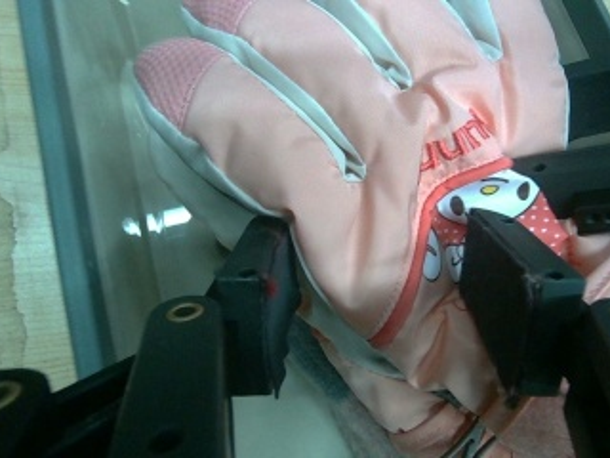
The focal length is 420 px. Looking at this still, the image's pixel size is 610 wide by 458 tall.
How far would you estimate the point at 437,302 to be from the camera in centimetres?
9.9

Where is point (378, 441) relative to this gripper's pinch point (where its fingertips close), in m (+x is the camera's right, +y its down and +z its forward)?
(0.008, 0.073, 0.043)

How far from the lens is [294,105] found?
0.098m

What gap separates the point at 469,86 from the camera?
0.316 ft

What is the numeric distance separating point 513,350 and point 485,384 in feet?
0.067

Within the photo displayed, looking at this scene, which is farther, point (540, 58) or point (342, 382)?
point (342, 382)

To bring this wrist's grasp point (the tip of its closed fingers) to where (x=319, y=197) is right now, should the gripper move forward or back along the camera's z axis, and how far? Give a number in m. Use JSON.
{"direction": "back", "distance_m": 0.019}

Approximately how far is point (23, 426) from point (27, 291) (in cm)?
12.7

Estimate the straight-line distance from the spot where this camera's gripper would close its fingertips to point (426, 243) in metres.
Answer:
0.022

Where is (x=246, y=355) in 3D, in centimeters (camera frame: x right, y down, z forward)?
(-1.0, 2.2, 7.2)

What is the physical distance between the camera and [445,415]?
112mm

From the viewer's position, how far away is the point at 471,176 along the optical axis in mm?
96

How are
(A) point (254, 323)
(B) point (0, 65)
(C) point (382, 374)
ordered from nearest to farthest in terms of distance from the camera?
(A) point (254, 323)
(C) point (382, 374)
(B) point (0, 65)

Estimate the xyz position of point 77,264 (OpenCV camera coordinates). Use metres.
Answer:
(-0.045, 0.007, 0.086)

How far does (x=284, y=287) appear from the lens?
3.28 inches

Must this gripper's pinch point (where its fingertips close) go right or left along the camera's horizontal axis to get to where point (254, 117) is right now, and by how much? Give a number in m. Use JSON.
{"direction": "left", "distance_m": 0.031}

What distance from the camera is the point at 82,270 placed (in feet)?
0.284

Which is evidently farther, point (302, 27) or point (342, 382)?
point (342, 382)

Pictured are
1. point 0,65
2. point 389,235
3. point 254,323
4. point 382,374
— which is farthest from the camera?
point 0,65

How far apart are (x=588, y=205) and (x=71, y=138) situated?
12.2 centimetres

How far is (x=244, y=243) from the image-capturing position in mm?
81

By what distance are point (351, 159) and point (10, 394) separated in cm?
7.3

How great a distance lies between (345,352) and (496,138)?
0.069 meters

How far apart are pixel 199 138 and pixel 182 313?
37mm

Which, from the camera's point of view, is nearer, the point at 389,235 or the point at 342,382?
the point at 389,235

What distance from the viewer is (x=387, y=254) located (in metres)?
0.092

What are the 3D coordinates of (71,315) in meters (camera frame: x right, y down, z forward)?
(-0.044, 0.017, 0.083)
